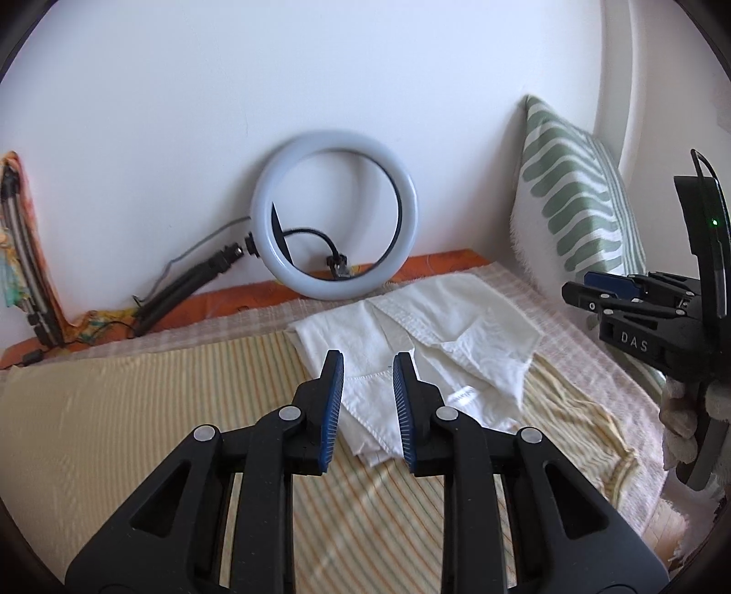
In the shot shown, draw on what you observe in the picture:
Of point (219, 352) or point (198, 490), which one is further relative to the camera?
point (219, 352)

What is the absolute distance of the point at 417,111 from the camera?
0.395m

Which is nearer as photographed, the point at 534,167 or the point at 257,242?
the point at 257,242

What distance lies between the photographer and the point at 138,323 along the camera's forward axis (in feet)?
1.034

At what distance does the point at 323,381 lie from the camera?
9.1cm

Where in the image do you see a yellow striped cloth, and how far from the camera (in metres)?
(375, 512), 0.183 metres

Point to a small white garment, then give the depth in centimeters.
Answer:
(411, 334), 31.2 centimeters

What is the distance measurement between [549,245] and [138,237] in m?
0.752

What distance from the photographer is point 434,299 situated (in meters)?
0.357

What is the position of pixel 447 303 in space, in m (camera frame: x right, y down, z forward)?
(0.105, 0.019, 0.350)

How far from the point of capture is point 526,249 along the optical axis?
0.543 meters

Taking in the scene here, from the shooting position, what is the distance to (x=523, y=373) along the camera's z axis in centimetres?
27.5

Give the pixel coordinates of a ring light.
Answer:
(336, 215)

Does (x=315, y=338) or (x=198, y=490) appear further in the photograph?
(x=315, y=338)

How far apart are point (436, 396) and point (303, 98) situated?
39.1 centimetres

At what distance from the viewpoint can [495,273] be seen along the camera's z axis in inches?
21.28

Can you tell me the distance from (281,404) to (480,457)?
0.832 ft

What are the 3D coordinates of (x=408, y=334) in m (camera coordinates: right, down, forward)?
(0.049, 0.053, 0.314)

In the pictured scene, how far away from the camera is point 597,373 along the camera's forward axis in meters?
0.323

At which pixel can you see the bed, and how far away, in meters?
[137,402], 0.227 meters

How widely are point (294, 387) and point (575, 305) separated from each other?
0.282m
